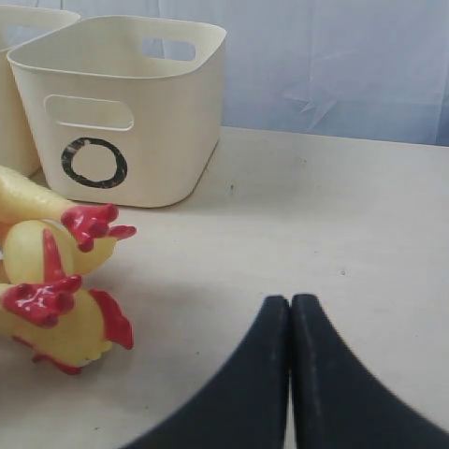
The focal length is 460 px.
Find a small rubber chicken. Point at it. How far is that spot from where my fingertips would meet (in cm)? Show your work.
Where the fingertips would meet: pixel (288, 327), depth: about 12.0 cm
Small rubber chicken: pixel (68, 323), depth: about 29.4 cm
Forward = object depth - fingertip depth = 29.4 - 12.0 = 17.4 cm
Right of the fingertips: about -13.9 cm
Down from the fingertips: about 4.3 cm
Straight-line distance = sqrt(forward^2 + right^2 + down^2) = sqrt(17.4^2 + (-13.9)^2 + 4.3^2) = 22.7 cm
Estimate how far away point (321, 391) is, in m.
0.07
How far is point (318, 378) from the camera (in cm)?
7.8
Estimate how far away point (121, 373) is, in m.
0.32
